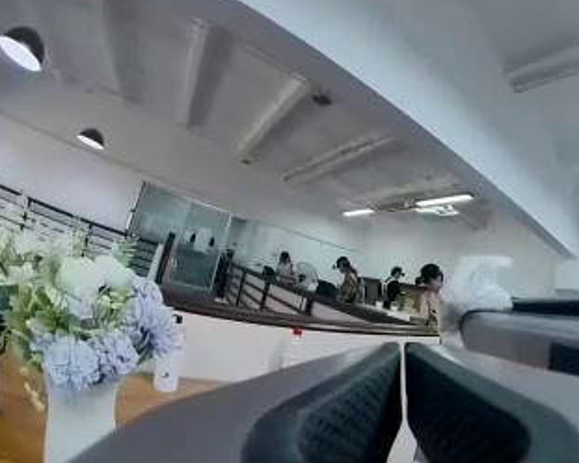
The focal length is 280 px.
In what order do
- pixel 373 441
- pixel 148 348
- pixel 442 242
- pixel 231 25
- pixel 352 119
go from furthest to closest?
pixel 442 242, pixel 352 119, pixel 231 25, pixel 148 348, pixel 373 441

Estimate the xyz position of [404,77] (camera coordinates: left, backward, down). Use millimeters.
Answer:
(-606, -1365, -894)

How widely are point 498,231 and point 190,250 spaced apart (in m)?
5.849

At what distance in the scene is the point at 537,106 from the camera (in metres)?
2.018

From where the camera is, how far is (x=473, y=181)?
1.780 meters

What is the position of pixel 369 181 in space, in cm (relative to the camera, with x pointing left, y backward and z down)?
(-145.1, -503.5, -94.2)

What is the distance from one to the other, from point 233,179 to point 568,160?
5.793 metres

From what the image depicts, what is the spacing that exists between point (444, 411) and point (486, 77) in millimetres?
2674

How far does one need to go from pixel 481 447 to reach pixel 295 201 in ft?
18.486

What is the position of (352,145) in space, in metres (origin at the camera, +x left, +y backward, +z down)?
(-0.933, -4.189, -1.340)

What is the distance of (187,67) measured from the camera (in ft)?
12.166

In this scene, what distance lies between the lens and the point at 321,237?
18.791 ft

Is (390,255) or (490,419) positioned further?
(390,255)

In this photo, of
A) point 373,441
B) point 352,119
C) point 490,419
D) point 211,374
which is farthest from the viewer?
point 352,119

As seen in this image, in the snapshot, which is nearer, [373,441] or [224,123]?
[373,441]

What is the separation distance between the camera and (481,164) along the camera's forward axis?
5.401ft

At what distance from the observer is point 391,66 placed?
1.332 metres

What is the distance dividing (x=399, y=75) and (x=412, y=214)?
13.993ft

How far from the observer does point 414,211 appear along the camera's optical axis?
4.715 meters

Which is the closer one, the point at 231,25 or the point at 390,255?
the point at 231,25

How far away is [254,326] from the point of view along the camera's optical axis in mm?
979

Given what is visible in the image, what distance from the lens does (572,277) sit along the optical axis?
275.3 centimetres

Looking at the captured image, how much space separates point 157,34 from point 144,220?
10.954ft
